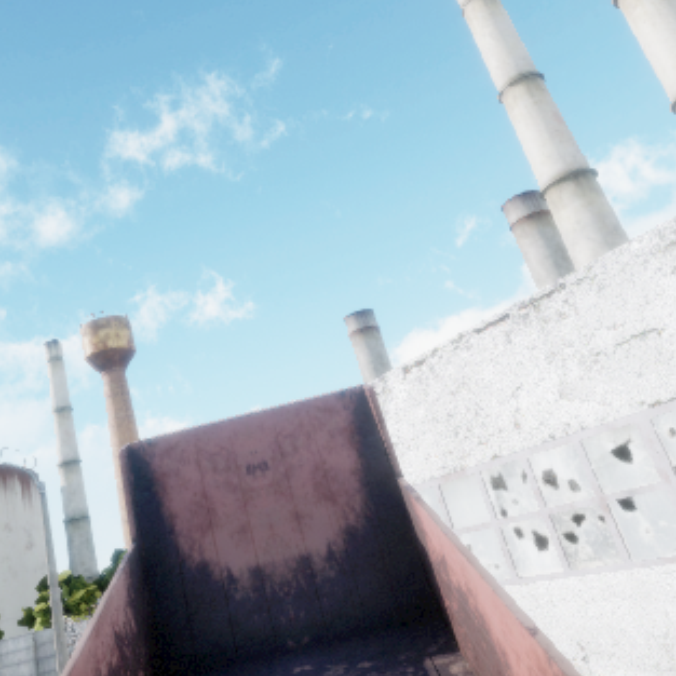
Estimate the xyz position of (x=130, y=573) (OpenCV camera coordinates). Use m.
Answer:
(-2.18, 2.42, 7.00)

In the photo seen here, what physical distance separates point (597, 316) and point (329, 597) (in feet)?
28.1

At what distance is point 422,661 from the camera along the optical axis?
22.5ft

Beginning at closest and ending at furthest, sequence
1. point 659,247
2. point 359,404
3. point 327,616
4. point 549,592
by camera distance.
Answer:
point 327,616 < point 359,404 < point 659,247 < point 549,592

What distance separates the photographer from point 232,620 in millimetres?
7615

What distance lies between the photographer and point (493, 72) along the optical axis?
39060 millimetres

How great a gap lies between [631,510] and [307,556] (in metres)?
22.4

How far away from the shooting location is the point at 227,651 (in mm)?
7508

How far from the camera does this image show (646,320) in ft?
43.8

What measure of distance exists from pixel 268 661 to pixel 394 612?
4.64 ft

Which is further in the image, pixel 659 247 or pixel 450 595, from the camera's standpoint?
pixel 659 247

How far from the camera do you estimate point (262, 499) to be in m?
8.09

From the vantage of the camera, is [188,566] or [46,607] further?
[46,607]

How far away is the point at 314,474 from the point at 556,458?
30306 mm

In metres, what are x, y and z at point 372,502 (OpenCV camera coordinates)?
(0.29, 1.83, 8.12)

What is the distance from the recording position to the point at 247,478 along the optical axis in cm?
817

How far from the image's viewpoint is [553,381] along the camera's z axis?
14.8 metres

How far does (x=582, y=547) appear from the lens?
2454 cm

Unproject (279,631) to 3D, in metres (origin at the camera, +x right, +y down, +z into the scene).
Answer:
(-0.70, 3.12, 7.60)

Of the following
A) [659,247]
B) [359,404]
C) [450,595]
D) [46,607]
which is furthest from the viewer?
[46,607]

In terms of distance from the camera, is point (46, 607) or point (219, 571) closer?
point (219, 571)

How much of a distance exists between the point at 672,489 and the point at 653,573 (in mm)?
1570

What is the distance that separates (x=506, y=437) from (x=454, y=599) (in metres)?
9.61
